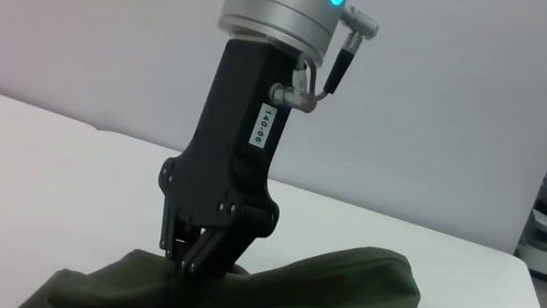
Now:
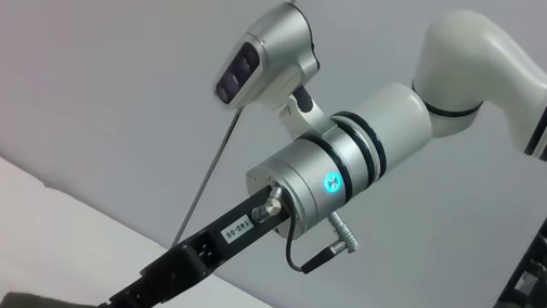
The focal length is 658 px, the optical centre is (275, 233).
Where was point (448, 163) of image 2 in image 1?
[482, 12]
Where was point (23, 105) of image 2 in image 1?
[58, 57]
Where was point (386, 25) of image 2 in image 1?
out of view
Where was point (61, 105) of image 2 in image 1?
[92, 49]
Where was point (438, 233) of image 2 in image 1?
[484, 88]
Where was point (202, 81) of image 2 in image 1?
out of view
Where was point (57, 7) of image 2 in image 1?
out of view
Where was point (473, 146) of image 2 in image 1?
out of view
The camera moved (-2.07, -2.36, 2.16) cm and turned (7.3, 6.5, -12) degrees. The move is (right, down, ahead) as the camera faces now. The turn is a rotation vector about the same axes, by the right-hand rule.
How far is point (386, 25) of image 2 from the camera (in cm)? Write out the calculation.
In image 1: out of view, so can't triangulate
Depth ≈ 75.9 cm
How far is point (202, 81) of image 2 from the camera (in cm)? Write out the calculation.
In image 1: out of view, so can't triangulate
Depth ≈ 80.7 cm
